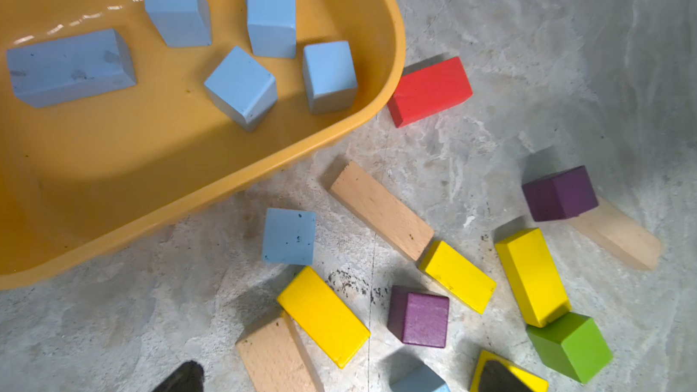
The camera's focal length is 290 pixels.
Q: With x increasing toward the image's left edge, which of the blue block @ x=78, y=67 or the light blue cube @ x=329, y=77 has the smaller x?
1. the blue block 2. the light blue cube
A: 2. the light blue cube
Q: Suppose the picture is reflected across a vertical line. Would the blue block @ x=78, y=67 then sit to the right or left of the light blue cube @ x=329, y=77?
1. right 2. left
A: 1. right
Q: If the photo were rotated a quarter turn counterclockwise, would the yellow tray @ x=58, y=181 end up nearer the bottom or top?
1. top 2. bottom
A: 2. bottom
